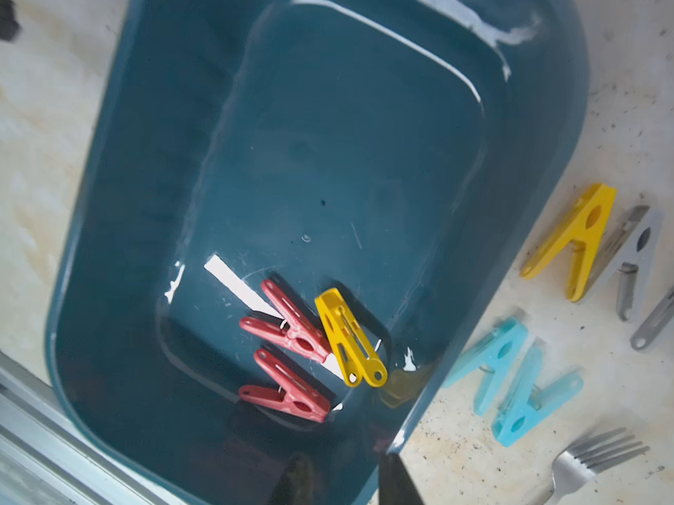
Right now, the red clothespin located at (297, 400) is 0.118 m from the gripper tips.
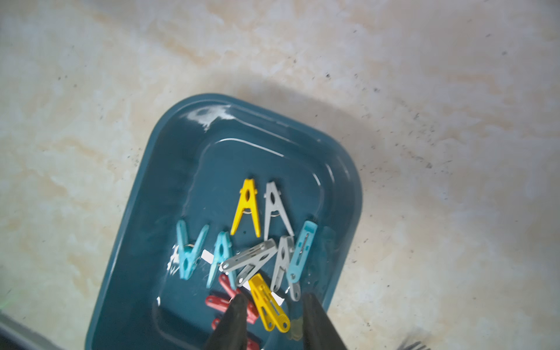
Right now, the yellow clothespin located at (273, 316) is 0.122 m from the gripper tips.
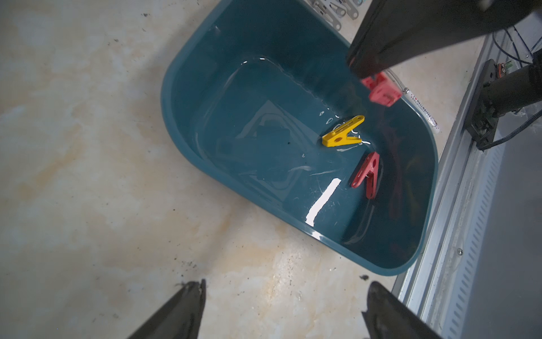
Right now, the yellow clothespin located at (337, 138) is 0.169 m from the gripper tips.
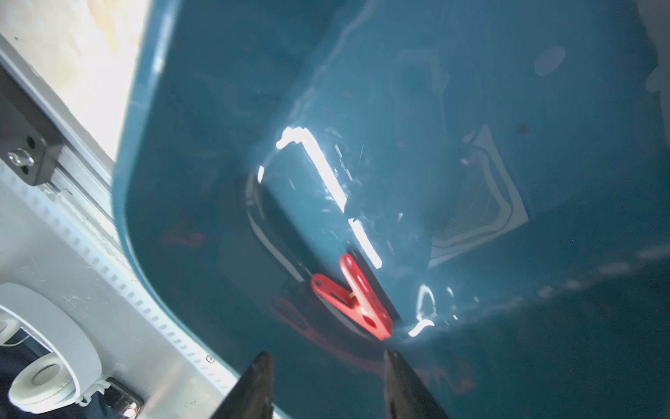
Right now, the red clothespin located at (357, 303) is 0.046 m from the gripper tips.
